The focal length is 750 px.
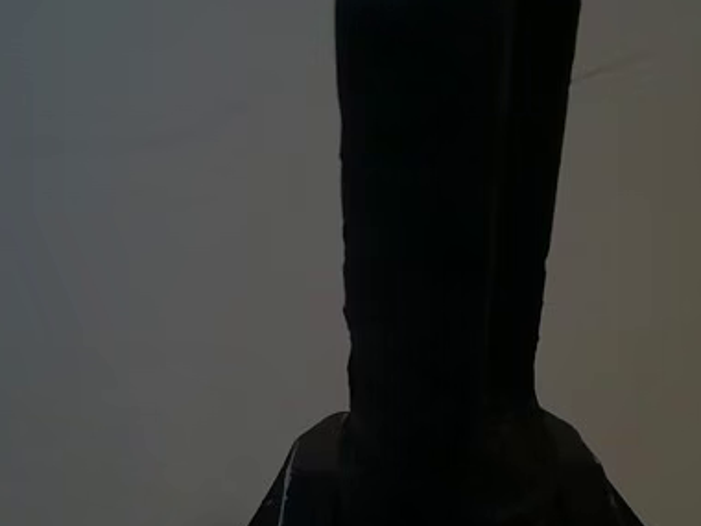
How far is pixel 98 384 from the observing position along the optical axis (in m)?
0.269

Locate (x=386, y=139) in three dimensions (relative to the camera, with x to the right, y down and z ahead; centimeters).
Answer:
(0.3, -0.9, 5.7)

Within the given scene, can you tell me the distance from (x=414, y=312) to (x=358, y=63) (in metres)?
0.019

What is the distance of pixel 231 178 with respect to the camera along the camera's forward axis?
24.2 cm

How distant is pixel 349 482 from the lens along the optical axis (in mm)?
72

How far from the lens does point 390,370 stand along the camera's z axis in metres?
0.062

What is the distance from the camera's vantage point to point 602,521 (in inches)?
2.82

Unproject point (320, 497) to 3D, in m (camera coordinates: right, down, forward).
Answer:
(-0.003, 0.024, 0.075)

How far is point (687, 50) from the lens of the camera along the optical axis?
0.233 metres

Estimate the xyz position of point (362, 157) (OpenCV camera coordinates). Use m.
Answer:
(0.001, -0.008, 0.058)

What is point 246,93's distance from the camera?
23.2 cm

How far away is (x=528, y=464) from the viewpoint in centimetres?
7.0

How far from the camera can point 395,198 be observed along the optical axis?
5.7 centimetres
